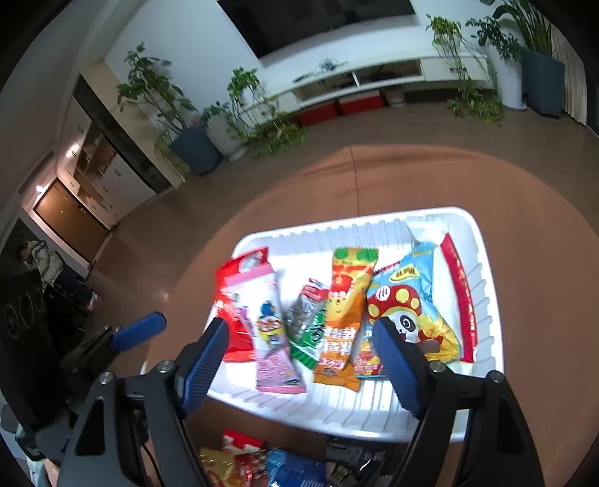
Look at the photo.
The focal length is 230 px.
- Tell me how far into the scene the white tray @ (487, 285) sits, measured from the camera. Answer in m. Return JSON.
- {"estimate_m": 0.127}
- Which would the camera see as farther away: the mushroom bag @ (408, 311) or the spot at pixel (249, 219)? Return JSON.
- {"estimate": "spot at pixel (249, 219)"}
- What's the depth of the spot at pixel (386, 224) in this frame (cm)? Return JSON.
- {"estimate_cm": 20.5}
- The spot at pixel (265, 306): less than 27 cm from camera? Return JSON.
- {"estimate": true}
